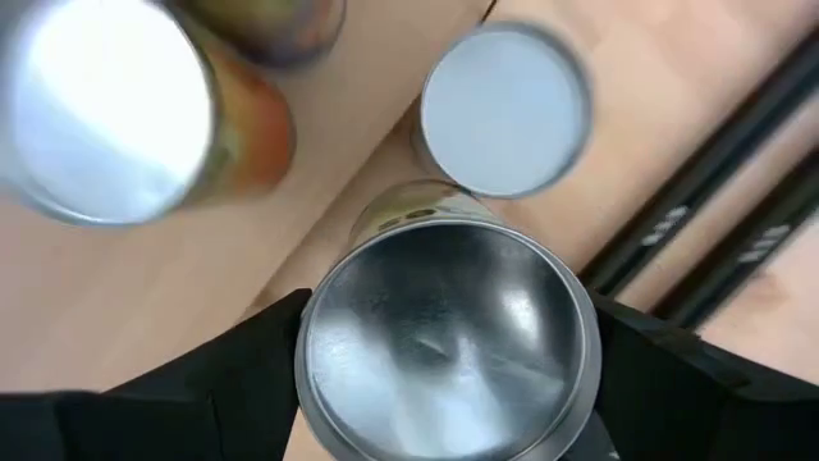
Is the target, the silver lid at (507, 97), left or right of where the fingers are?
I'm going with right.
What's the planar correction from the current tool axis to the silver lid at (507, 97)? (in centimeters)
The gripper should go 2.8 centimeters to the right and 4.8 centimeters up.
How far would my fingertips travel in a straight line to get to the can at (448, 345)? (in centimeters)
My estimate: 1.9 centimeters.
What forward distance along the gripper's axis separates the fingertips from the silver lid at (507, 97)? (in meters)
Still 0.071 meters.
